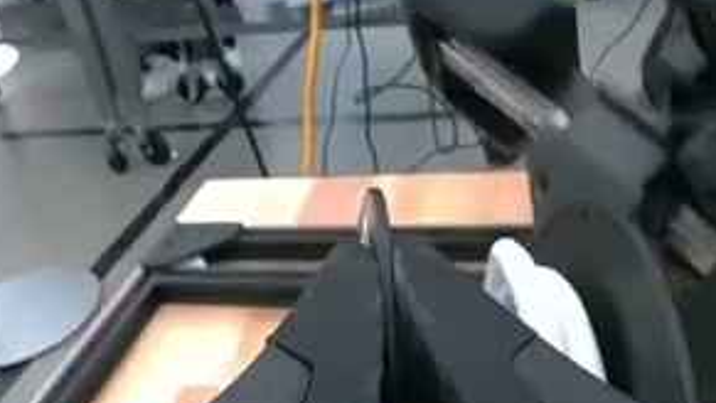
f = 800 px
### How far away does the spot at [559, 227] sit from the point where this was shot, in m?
about 0.17 meters

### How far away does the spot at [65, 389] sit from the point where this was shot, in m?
about 0.49 meters

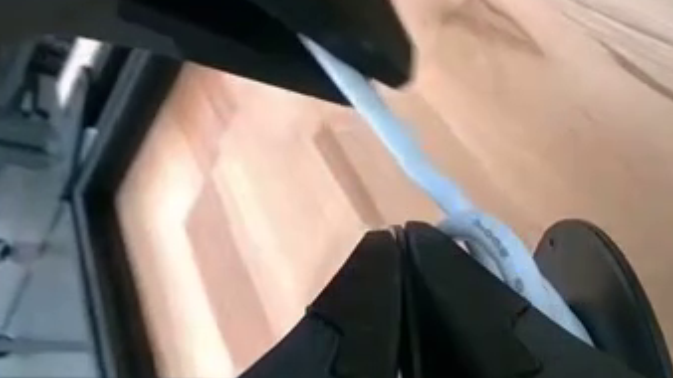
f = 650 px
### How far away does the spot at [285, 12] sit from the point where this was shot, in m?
about 0.11 meters

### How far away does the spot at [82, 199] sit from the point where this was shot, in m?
about 0.37 meters

